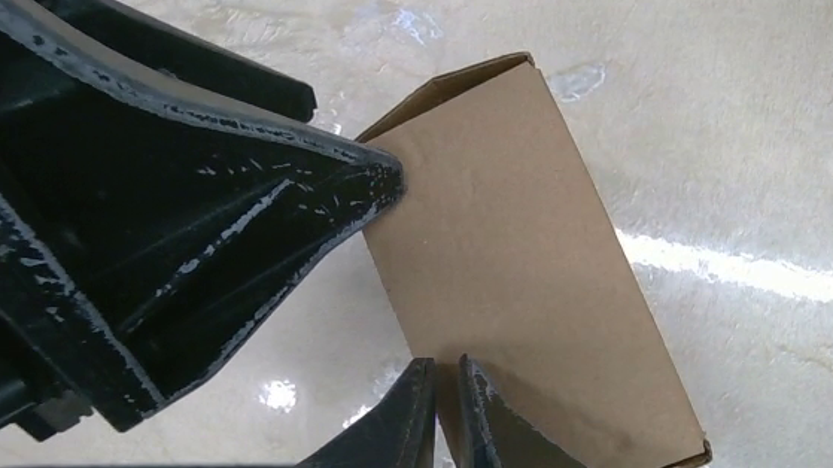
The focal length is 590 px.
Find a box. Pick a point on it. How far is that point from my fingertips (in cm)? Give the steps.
Where the fingertips would meet: at (444, 371), depth: about 14.9 cm
Box: at (505, 270), depth: about 15.1 cm
Ahead = object depth - fingertip depth = 15.1 - 14.9 = 0.2 cm
Right of the fingertips: about 1.6 cm
Down from the fingertips: about -2.6 cm
Distance = sqrt(ahead^2 + right^2 + down^2) = sqrt(0.2^2 + 1.6^2 + (-2.6)^2) = 3.1 cm
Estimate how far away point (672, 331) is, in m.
0.24
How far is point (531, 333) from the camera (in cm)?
14.9
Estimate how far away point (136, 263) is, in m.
0.11
